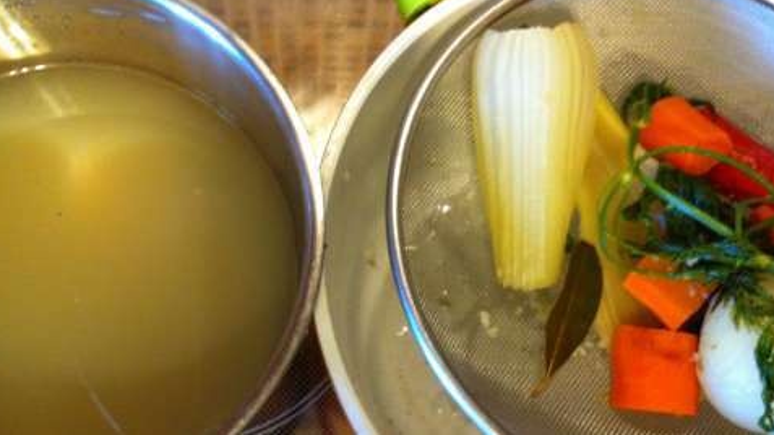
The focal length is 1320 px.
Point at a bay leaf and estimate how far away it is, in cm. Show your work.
Location: (571, 310)
Edges: (537, 395), (594, 247)
Size in pixels = sqrt((594 - 537)^2 + (395 - 247)^2) = 159 px
Real size: about 6.1 cm
Depth = focal length * real size / size in pixels = 1320 * 6.1 / 159 = 50.6 cm
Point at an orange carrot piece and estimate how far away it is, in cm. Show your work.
Location: (666, 292)
Edges: (630, 273), (698, 309)
Size in pixels = sqrt((698 - 630)^2 + (309 - 273)^2) = 77 px
Real size: about 2.9 cm
Depth = focal length * real size / size in pixels = 1320 * 2.9 / 77 = 49.7 cm
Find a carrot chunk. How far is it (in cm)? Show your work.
Location: (654, 370)
Edges: (614, 338), (696, 406)
Size in pixels = sqrt((696 - 614)^2 + (406 - 338)^2) = 107 px
Real size: about 4.0 cm
Depth = focal length * real size / size in pixels = 1320 * 4.0 / 107 = 49.3 cm
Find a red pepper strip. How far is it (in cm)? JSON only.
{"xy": [756, 163], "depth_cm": 52.3}
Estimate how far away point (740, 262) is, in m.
0.47
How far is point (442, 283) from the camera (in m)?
0.52
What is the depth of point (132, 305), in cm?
51.6
